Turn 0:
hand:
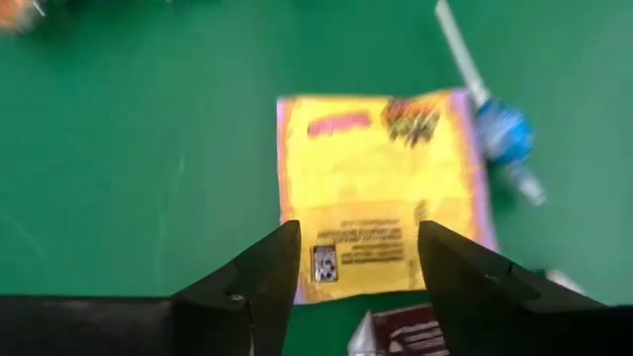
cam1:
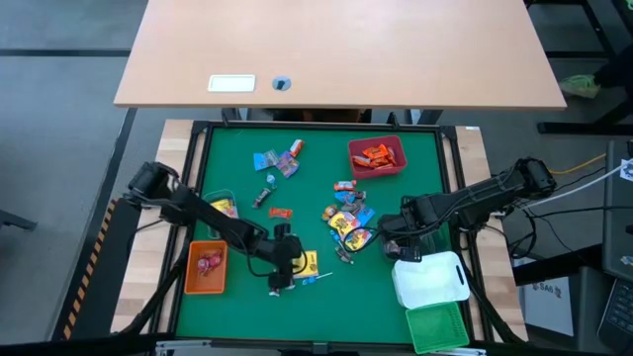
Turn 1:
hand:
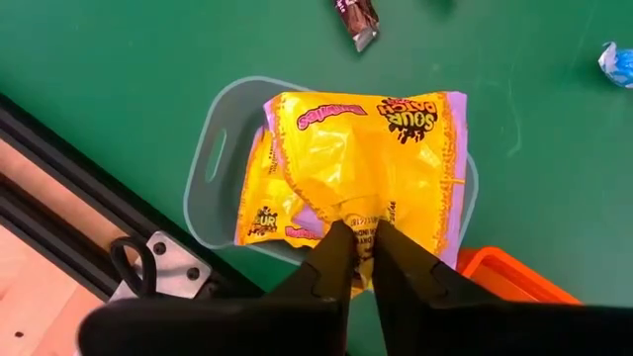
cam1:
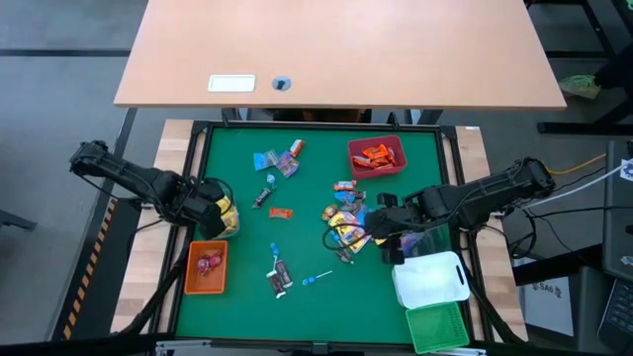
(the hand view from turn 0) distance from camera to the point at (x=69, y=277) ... 119mm
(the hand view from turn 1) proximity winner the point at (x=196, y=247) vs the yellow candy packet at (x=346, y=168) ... The yellow candy packet at (x=346, y=168)
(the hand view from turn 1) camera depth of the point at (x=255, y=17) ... 235mm
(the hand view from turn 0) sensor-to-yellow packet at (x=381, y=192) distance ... 122mm
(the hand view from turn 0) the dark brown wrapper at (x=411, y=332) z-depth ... 110mm
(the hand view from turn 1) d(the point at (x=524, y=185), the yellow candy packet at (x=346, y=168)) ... 194mm
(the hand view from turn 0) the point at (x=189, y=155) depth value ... 133mm
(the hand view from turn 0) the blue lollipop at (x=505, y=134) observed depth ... 122mm
